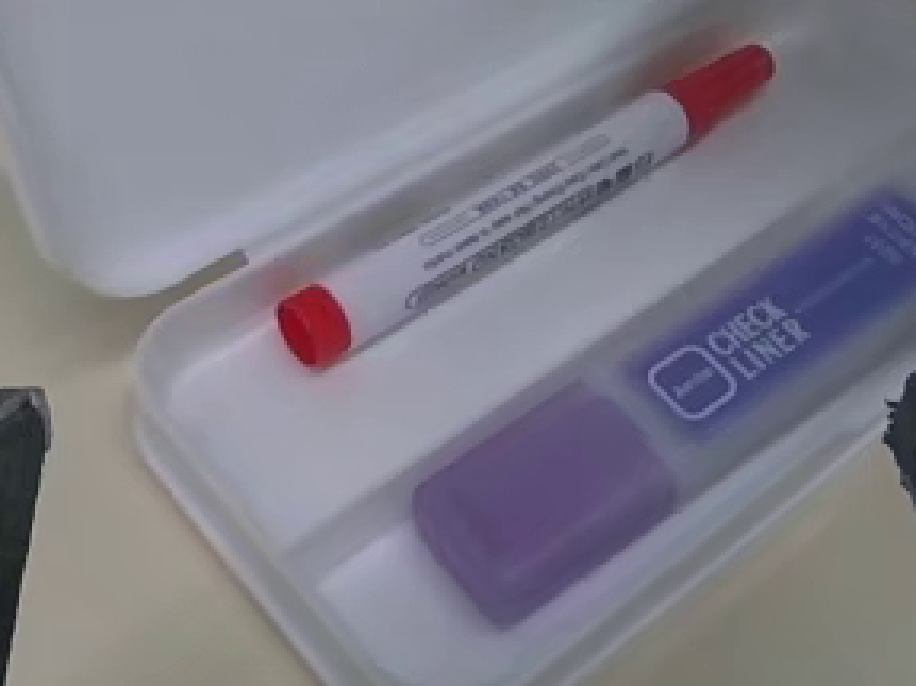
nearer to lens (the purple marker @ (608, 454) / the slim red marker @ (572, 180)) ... The purple marker
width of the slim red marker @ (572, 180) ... 1.5 cm
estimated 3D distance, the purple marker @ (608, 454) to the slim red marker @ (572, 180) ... 6.7 cm
